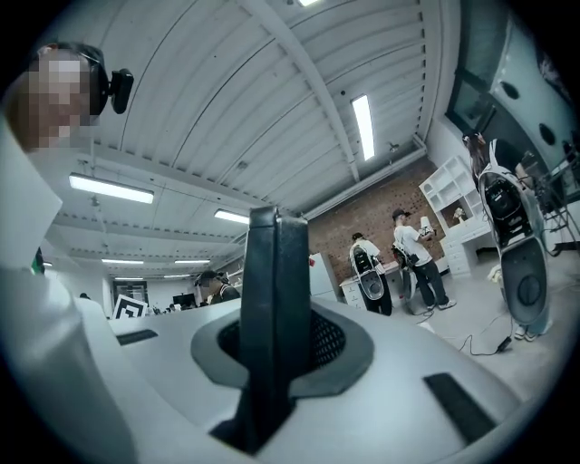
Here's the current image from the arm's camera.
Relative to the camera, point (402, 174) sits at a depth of 8.4 feet.
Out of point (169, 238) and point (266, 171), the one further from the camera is point (169, 238).
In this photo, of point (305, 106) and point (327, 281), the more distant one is point (327, 281).
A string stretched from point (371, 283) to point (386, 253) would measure 4.0 feet.
